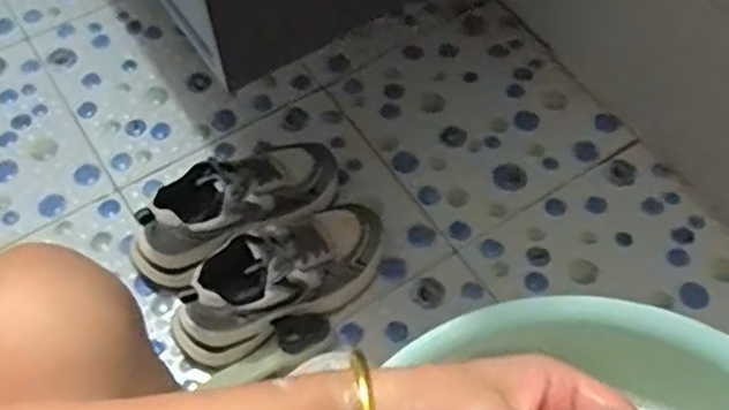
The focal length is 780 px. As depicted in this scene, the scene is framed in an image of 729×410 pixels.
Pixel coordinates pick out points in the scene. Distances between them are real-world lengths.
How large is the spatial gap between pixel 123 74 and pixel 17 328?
31.52 inches

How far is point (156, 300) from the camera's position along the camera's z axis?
0.880m

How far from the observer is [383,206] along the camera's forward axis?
948mm

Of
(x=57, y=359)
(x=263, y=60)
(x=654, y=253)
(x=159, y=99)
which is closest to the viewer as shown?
(x=57, y=359)

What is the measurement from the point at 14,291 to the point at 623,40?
92.8cm

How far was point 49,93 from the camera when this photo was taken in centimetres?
105.3

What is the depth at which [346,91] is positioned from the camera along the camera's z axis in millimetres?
1022

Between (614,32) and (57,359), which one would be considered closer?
(57,359)

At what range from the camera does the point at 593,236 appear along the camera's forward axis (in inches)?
36.46

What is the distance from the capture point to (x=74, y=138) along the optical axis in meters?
0.997

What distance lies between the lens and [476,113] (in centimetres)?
100.8

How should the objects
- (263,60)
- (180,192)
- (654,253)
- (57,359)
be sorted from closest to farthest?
1. (57,359)
2. (263,60)
3. (180,192)
4. (654,253)

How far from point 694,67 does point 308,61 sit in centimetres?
48.7

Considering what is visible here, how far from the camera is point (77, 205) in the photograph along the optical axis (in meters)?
0.939

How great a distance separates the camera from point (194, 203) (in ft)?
2.701

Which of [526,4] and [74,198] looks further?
[526,4]

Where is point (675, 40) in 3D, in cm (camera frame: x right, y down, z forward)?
(40.2, -21.3, 100.5)

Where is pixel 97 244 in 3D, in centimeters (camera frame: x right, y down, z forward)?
(-31.5, 4.7, 91.6)

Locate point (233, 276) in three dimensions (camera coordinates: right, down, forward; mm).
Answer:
(-134, 74, 796)

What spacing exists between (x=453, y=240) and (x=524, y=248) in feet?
0.273

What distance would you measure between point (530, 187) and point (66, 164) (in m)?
0.579

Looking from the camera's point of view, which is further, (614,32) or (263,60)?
(614,32)

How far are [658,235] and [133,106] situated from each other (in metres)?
0.683
